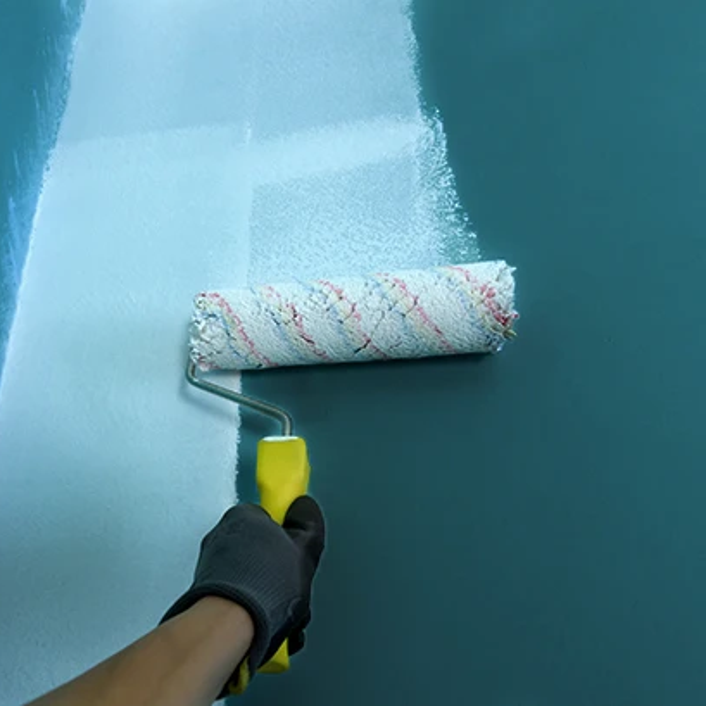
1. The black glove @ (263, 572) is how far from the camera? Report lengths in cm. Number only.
52.0
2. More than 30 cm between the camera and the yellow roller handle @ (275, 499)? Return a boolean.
true
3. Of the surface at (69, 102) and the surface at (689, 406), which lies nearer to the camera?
surface at (689, 406)
